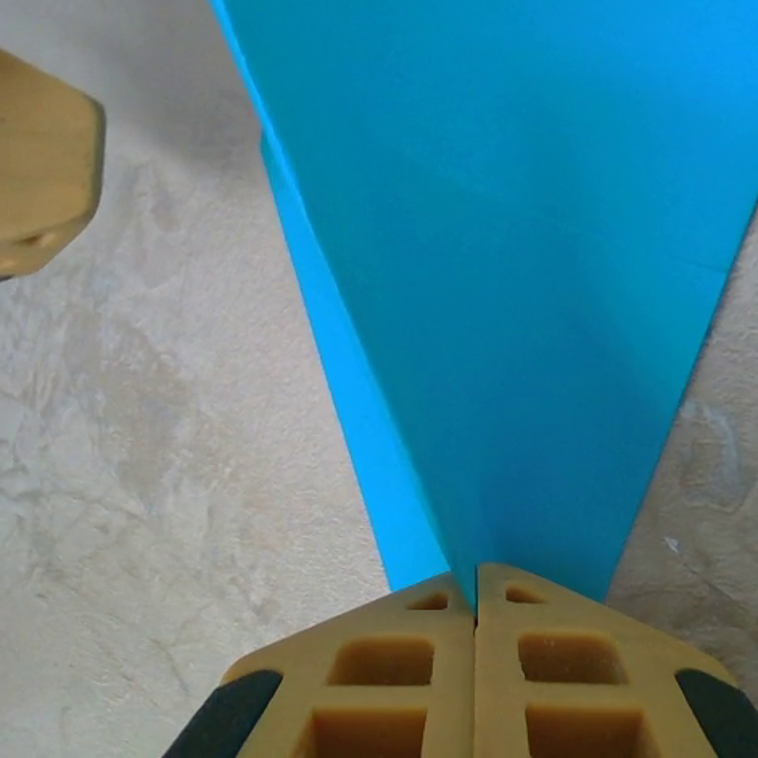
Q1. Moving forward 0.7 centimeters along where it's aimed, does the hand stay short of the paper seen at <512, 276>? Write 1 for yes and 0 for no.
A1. 1

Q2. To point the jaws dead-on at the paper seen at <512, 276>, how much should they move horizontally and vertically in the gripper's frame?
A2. 0.4 centimeters to the right, 4.4 centimeters up

